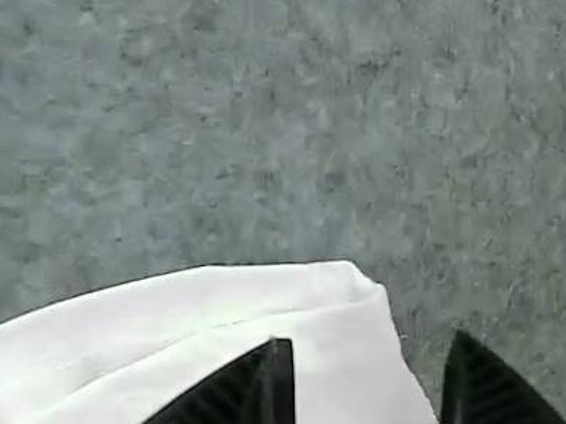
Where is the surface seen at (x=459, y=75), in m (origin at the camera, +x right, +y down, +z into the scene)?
(0.046, -0.036, 0.176)

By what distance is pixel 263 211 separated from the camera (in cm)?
16.9

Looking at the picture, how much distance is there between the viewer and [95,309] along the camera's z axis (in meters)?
0.160

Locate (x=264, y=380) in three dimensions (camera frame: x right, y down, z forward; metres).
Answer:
(-0.003, 0.029, 0.115)

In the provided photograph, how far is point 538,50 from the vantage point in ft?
0.589

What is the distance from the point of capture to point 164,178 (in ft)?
0.542

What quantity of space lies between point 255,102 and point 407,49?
0.042 meters

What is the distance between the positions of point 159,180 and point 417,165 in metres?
0.066

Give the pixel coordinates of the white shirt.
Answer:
[90, 361]

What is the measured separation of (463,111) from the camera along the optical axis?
0.177 m

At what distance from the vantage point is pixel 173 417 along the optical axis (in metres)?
0.103

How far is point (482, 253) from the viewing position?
0.179 metres

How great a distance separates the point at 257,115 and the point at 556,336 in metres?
0.103

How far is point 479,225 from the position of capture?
179 millimetres

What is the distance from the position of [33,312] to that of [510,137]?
12.9 centimetres
